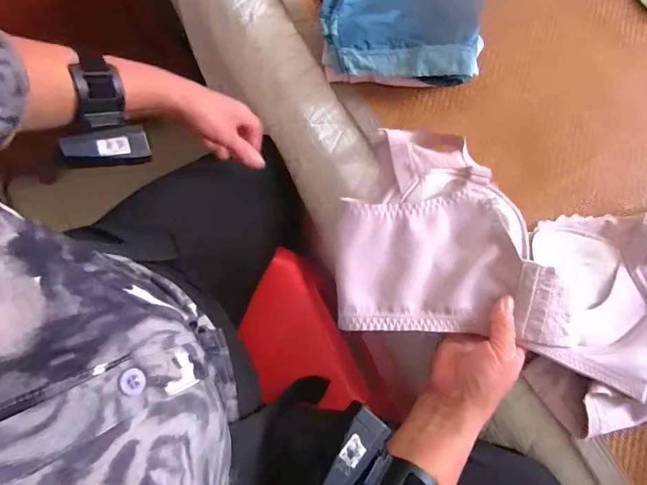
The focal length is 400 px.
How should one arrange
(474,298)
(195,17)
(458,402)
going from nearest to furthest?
(458,402), (474,298), (195,17)

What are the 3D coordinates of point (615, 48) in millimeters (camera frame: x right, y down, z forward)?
(359, -238, 461)

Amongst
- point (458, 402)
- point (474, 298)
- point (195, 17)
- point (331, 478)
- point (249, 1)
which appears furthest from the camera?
point (195, 17)

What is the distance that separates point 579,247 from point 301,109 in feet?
1.151

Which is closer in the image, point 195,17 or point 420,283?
point 420,283

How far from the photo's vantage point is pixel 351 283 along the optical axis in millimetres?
350

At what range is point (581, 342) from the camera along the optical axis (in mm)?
348

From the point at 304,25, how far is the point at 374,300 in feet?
1.234

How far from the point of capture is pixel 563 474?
1.187 feet

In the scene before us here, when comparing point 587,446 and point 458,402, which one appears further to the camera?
point 587,446

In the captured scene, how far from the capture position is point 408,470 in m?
0.284

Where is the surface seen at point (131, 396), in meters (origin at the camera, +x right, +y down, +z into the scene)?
(-0.080, 0.065, 0.180)

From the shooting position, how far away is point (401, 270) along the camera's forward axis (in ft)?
1.157

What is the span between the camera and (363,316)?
1.136ft

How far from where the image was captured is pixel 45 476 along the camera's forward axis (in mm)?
151

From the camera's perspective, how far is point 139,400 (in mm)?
182

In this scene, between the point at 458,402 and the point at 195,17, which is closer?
the point at 458,402

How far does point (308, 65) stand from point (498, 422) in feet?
1.520

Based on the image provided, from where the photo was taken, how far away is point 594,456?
13.66 inches

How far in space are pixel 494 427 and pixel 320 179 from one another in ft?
1.104

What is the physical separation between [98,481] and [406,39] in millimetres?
468

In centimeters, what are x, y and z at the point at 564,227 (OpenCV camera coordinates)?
(24.9, -1.5, 39.3)

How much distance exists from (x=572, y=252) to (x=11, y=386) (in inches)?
16.95
